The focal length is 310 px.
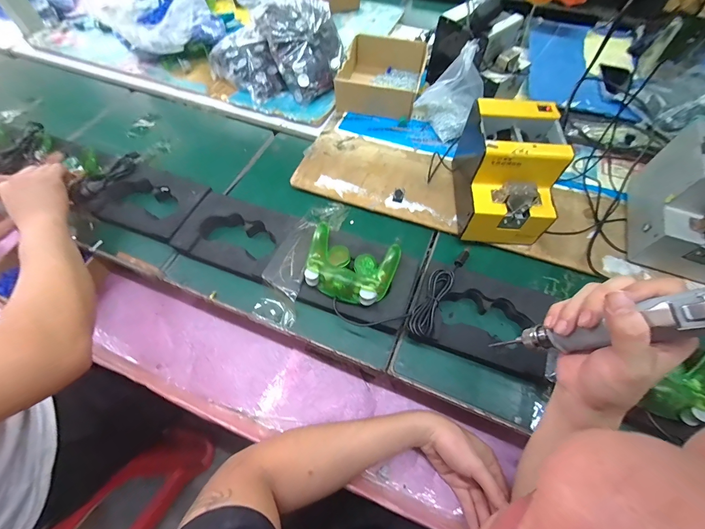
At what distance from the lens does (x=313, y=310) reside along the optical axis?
0.485 meters

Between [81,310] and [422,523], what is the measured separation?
1.713 ft

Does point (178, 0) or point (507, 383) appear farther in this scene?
point (178, 0)

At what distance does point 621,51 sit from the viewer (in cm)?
79.9

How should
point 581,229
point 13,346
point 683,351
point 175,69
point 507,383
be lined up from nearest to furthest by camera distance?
point 683,351 < point 13,346 < point 507,383 < point 581,229 < point 175,69

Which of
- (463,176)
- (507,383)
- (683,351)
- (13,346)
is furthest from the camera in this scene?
(463,176)

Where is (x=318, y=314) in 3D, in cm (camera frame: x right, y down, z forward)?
(-5.2, 7.8, 48.5)

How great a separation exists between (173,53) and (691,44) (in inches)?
47.03

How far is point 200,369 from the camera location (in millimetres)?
545

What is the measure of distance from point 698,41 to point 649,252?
2.011ft

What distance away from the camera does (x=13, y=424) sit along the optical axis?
1.552 feet

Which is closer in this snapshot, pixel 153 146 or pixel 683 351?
pixel 683 351

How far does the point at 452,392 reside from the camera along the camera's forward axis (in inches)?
16.92

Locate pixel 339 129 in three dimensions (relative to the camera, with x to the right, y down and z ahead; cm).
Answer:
(-2.9, -29.7, 68.7)

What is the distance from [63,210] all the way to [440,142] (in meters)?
0.690

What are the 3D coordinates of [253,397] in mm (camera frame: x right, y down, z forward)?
(-164, 221, 518)

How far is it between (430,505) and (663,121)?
84.0 cm

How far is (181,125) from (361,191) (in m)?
0.454

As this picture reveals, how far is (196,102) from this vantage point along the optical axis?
0.766 m

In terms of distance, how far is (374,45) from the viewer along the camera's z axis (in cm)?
77.1

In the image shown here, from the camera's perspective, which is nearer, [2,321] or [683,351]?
[683,351]

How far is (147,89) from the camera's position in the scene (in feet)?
2.588

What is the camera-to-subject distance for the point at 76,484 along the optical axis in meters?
0.535
